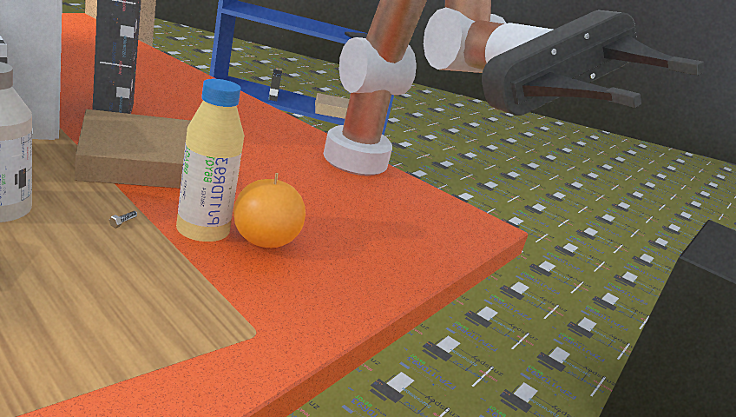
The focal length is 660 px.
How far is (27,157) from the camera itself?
53.1 cm

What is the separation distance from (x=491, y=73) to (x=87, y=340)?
1.189 feet

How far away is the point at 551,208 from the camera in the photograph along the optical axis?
2660mm

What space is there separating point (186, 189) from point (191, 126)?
0.055 metres

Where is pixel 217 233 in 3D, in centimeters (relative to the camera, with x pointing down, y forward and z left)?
(2.2, 58.0, 13.2)

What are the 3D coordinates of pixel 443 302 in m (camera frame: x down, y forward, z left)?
(0.087, 0.614, -0.070)

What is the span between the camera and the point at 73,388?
15.66 inches

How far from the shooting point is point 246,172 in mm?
722

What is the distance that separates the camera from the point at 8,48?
0.628 meters

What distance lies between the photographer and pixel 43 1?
24.47 inches

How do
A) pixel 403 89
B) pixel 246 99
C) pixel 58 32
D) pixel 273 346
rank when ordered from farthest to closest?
pixel 246 99 → pixel 403 89 → pixel 58 32 → pixel 273 346

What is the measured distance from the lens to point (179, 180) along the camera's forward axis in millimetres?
649

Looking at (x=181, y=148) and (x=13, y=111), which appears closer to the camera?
(x=13, y=111)

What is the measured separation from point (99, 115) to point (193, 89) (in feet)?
0.788

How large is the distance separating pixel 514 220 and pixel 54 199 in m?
2.057

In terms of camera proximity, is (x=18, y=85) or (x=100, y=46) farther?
(x=100, y=46)

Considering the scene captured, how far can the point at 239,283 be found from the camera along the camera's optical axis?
0.534 m
